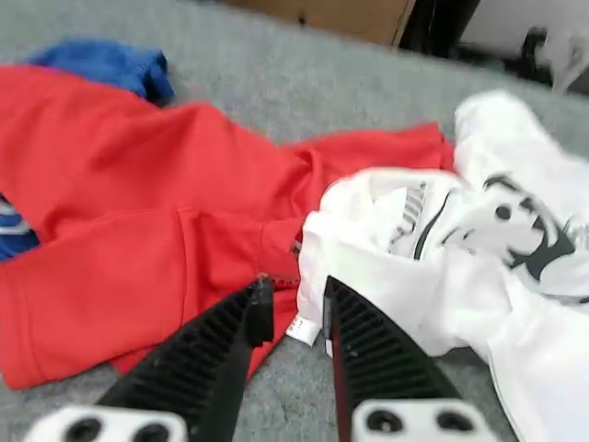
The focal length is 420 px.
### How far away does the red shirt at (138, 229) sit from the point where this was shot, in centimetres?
The camera is 22.5 centimetres from the red shirt at (138, 229).

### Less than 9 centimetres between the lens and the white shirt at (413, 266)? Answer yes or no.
No.

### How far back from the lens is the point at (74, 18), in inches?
It's about 14.9 inches away.

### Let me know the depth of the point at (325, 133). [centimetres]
Looks like 33.1 centimetres.

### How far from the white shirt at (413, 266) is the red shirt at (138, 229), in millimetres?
Somewhere around 145 millimetres.

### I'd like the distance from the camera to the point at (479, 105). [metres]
The point at (479, 105) sits about 0.330 metres away.

